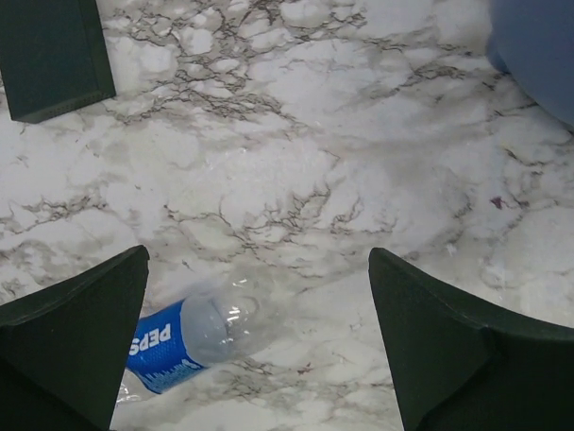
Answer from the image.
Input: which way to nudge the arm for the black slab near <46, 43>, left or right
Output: Left
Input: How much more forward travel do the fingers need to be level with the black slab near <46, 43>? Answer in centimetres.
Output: ~24.0 cm
